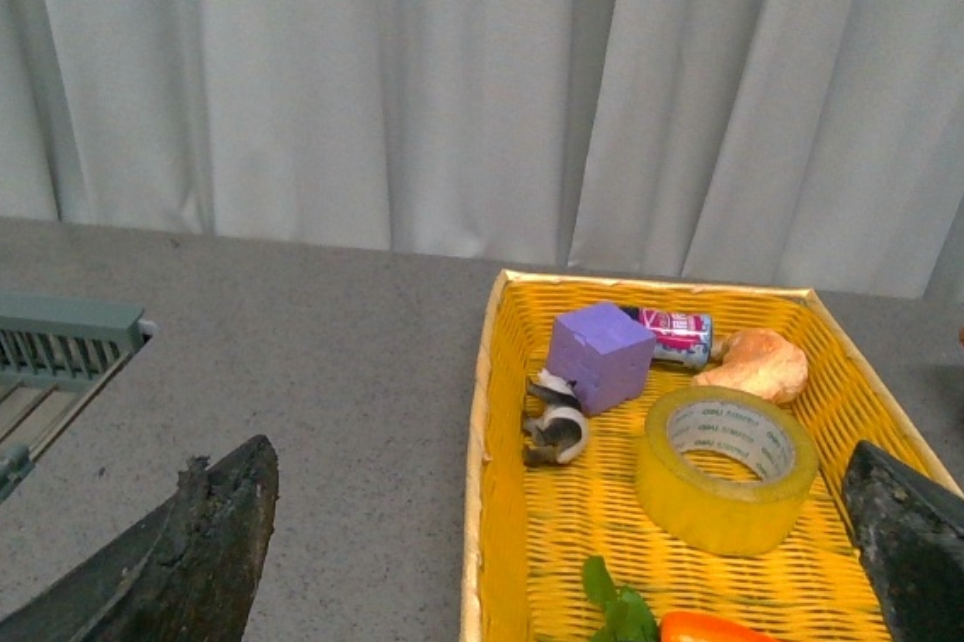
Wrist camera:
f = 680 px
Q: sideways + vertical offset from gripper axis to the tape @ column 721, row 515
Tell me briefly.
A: Move 12.9 centimeters to the right and 23.0 centimeters down.
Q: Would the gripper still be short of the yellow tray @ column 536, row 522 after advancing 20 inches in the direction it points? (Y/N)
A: N.
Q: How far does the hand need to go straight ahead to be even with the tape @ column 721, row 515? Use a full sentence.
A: Only counting the approach direction, the tape @ column 721, row 515 is forward of the fingertip plane by 22.1 centimeters.
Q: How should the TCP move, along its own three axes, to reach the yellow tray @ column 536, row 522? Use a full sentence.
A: It's 1.9 centimeters to the right, 25.5 centimeters down and 24.0 centimeters forward in the gripper's frame.
